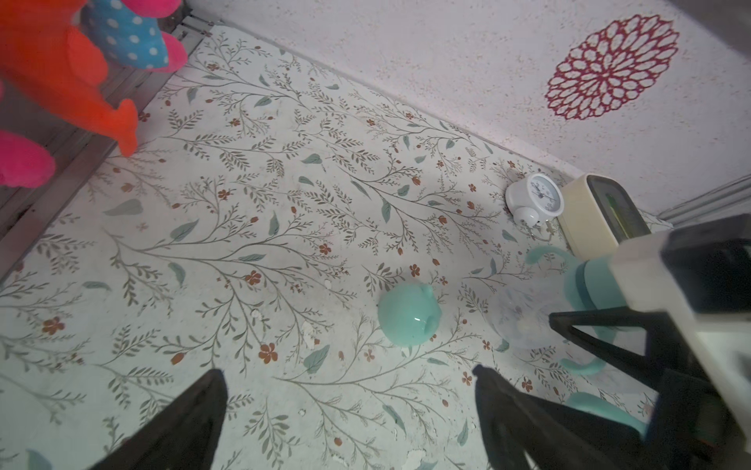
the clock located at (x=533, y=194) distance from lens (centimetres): 45.1
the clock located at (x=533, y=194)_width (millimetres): 97
